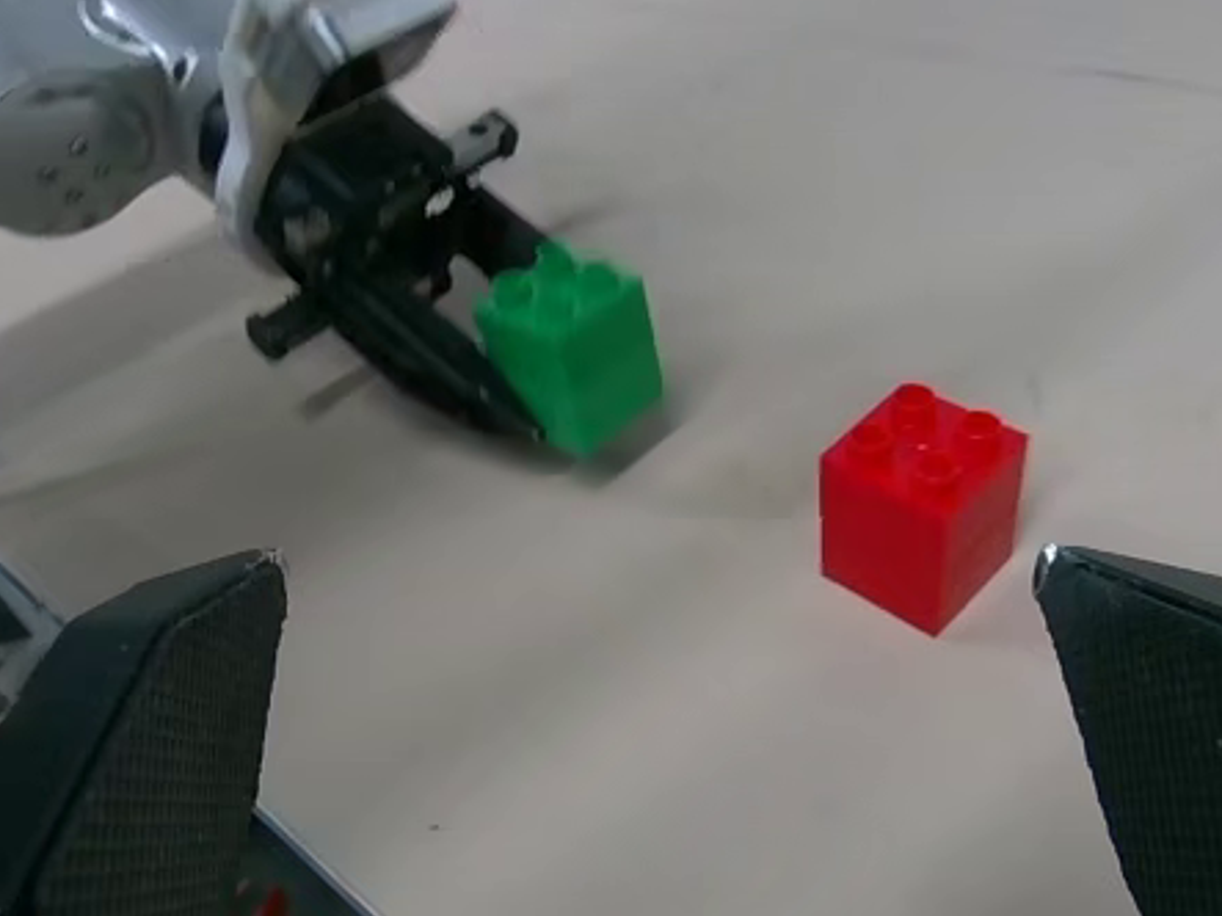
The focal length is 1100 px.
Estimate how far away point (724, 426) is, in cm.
28.3
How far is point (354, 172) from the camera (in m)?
0.285
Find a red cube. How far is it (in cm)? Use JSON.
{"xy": [917, 489], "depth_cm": 21.3}
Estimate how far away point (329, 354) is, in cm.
34.3
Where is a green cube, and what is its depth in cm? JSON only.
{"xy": [566, 335], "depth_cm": 24.8}
